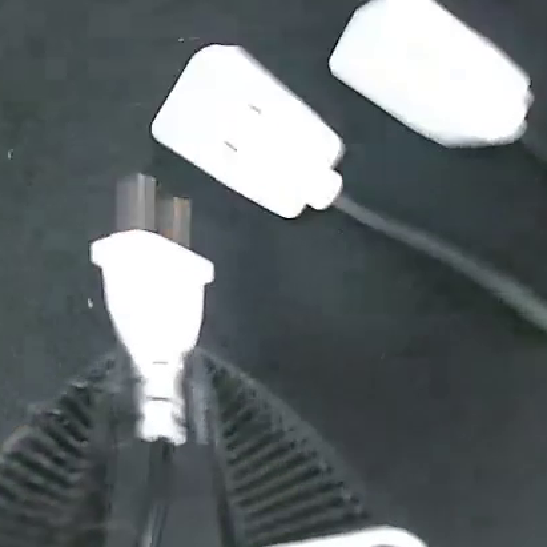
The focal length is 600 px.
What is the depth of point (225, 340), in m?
0.207
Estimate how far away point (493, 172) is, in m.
0.205
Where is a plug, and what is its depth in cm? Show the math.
Location: (228, 116)
Endpoints: (177, 80), (341, 187)
Apparent span = sqrt((341 - 177)**2 + (187 - 80)**2) = 196 px
Physical span ~ 5.9 cm
Distance = focal length * physical span / apparent span = 600 * 5.9 / 196 = 18.1 cm
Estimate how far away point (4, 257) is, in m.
0.188
